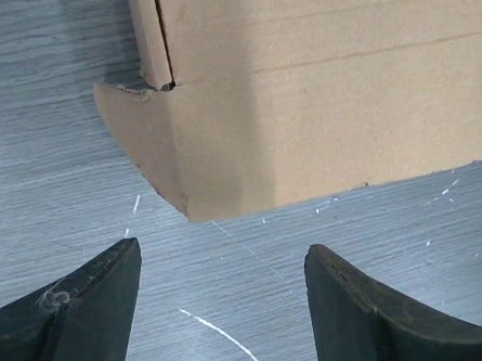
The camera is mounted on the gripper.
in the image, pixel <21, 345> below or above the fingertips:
below
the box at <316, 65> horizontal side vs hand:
right
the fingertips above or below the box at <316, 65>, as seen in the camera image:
below
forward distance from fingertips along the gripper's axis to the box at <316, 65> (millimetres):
54
